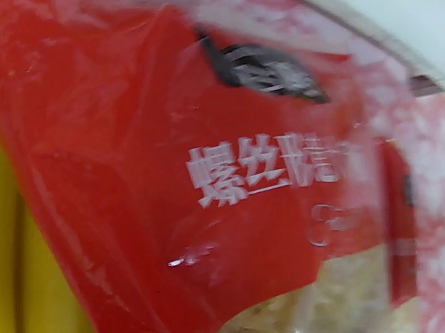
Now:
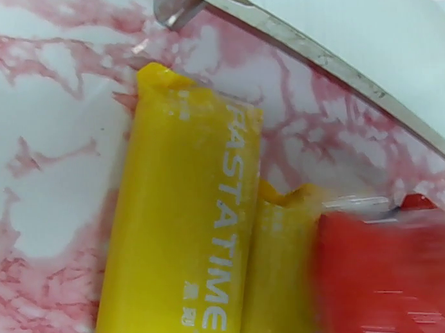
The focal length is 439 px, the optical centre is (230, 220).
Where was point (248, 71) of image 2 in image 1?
out of view
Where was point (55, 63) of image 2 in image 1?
out of view
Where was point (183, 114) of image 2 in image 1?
out of view
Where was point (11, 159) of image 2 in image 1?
out of view
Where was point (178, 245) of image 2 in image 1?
out of view
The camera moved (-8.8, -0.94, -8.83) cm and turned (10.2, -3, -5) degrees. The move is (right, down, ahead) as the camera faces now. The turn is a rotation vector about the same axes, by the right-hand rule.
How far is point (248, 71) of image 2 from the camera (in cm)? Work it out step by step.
Same point in image 1: out of view, so can't triangulate
Depth by eye ≈ 30.0 cm
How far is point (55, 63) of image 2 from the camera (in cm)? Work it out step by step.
Same point in image 1: out of view, so can't triangulate
Depth by eye ≈ 21.2 cm
